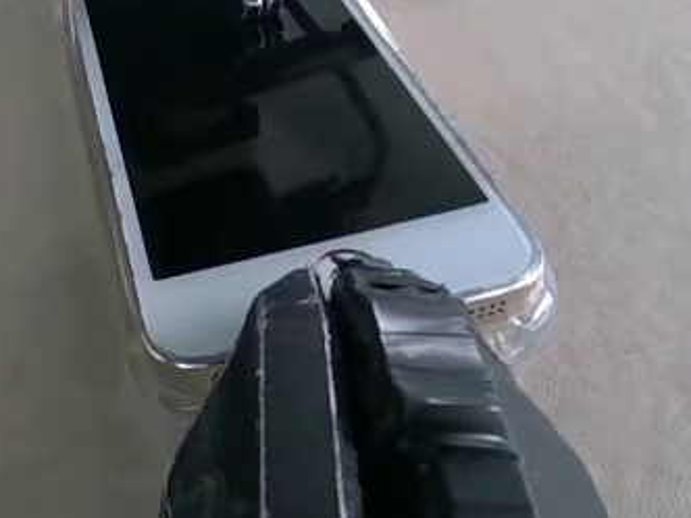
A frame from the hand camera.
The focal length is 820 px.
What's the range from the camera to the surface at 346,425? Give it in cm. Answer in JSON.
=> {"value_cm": 6.9}
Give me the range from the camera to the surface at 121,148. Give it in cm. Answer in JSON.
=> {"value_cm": 13.5}
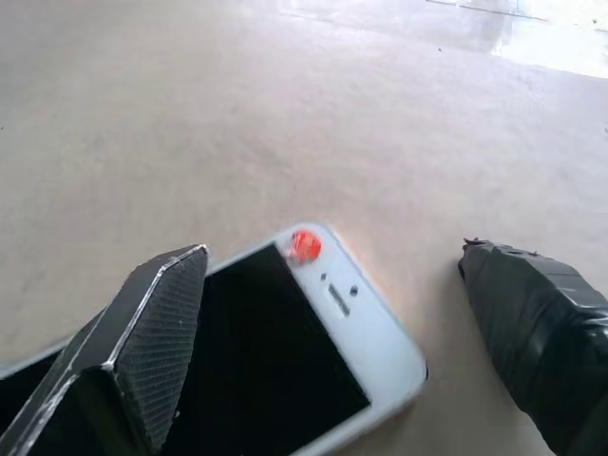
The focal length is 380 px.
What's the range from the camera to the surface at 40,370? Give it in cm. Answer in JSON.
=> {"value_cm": 9.8}
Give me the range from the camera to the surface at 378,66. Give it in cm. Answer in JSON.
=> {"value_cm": 16.6}
